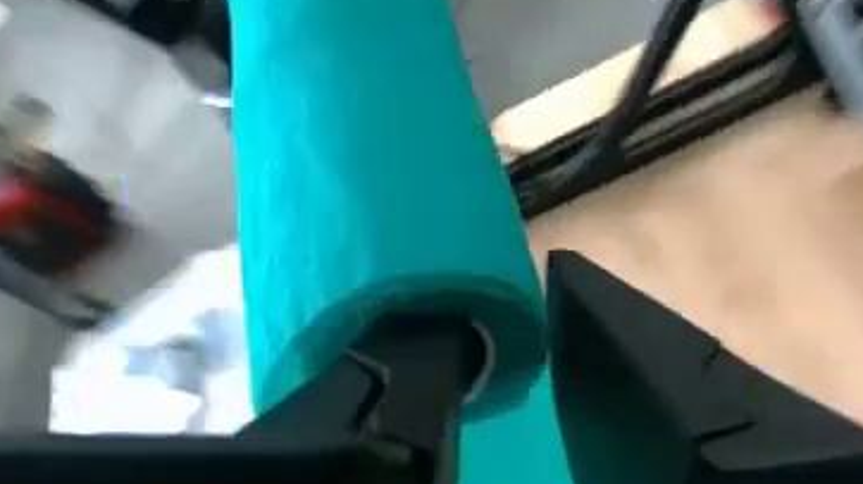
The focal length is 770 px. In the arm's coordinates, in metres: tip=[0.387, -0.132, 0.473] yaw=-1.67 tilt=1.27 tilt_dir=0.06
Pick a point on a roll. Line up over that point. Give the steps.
Roll: at (363, 172)
Where the gripper would land: (510, 286)
Gap right in the image ≈ -0.009 m
Gap up in the image ≈ 0.004 m
Image right, in the arm's axes = (cos(yaw), sin(yaw)) = (cos(-1.67), sin(-1.67)) = (-0.099, -0.995)
Image up, in the arm's axes = (-sin(yaw), cos(yaw)) = (0.995, -0.099)
Move = gap right * image right + gap up * image up = -0.009 * (-0.099, -0.995) + 0.004 * (0.995, -0.099) = (0.005, 0.009) m
New position = tip + move = (0.387, -0.132) + (0.005, 0.009) = (0.392, -0.123) m
Length of the move = sqrt(0.005^2 + 0.009^2) = 0.010 m
Lined up already (within 0.02 m)? 0.010 < 0.02, so yes
